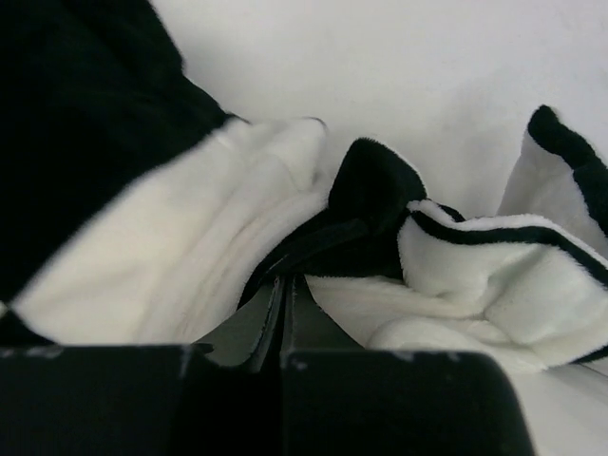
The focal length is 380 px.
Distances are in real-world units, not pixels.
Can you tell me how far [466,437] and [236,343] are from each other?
55mm

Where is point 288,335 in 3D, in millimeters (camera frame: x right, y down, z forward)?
(-3, 23, 83)

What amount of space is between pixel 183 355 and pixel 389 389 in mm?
18

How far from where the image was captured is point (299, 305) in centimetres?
10.2

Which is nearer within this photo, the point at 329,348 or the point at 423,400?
the point at 423,400

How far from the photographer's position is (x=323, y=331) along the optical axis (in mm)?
85

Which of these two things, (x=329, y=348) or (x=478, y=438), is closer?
(x=478, y=438)

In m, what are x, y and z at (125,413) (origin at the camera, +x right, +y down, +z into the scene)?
(-0.014, 0.015, 0.030)

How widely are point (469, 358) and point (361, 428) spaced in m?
0.01

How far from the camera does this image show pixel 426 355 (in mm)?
34

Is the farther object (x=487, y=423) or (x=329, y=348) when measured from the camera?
(x=329, y=348)

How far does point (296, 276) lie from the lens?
0.13 m

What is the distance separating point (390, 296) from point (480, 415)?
0.13 m

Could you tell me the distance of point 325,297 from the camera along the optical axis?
160 millimetres

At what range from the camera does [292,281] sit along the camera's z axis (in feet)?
0.41

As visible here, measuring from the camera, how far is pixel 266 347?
7.6 centimetres

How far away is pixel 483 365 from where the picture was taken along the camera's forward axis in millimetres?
33
